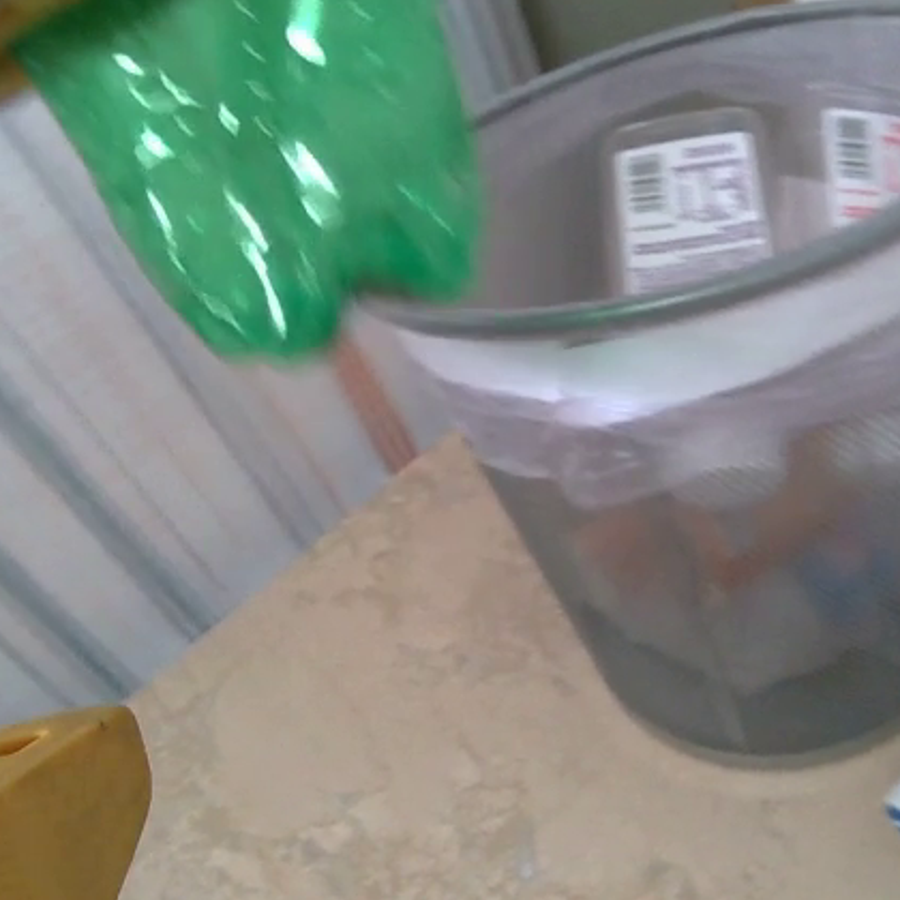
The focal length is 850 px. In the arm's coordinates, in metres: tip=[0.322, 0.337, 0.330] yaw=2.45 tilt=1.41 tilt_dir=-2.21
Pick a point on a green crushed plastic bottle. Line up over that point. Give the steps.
Green crushed plastic bottle: pixel (256, 101)
Going straight down, the gripper lands: below the image
Offset right in the image: about -0.030 m
Offset up in the image: about 0.075 m
Image right, in the arm's axes = (cos(yaw), sin(yaw)) = (cos(2.45), sin(2.45)) = (-0.770, 0.638)
Image up, in the arm's axes = (-sin(yaw), cos(yaw)) = (-0.638, -0.770)
Move = offset right * image right + offset up * image up = -0.030 * (-0.770, 0.638) + 0.075 * (-0.638, -0.770) = (-0.025, -0.077) m
Target = tip + move = (0.322, 0.337) + (-0.025, -0.077) = (0.297, 0.260) m
Distance to move = sqrt((-0.025)^2 + (-0.077)^2) = 0.081 m
Lined up before moving (within 0.02 m)? 0.081 >= 0.02, so no
